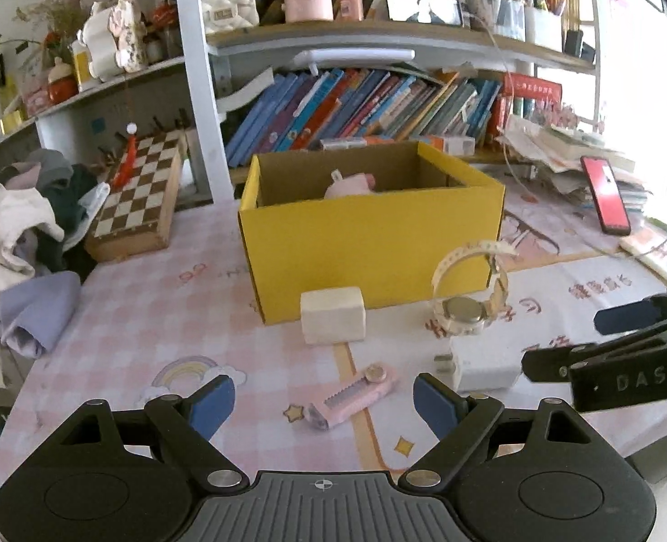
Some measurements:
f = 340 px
does the camera sit more than 200 mm from point (278, 164) yep
Range to point (560, 63)? 609 mm
Where in the image do you see a pink cutter, and how far from the camera (in mm)? Write "NOT_FOUND" for anything that's not in the picture. (351, 397), 227 mm
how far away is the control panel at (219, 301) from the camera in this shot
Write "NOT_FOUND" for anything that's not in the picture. NOT_FOUND
